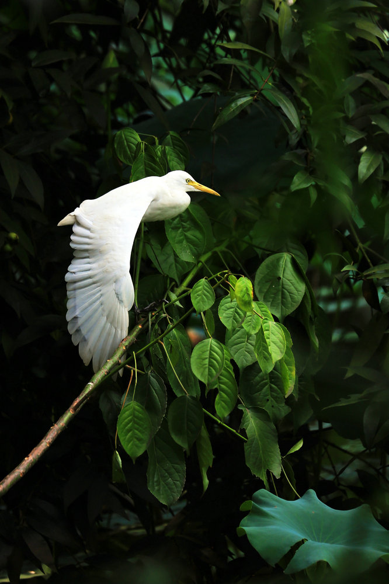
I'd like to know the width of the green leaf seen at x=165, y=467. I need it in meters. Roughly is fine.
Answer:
Approx. 0.07 m
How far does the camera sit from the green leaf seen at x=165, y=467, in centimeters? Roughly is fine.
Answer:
Approx. 151 cm
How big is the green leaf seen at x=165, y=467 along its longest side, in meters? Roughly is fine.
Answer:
Approx. 0.15 m
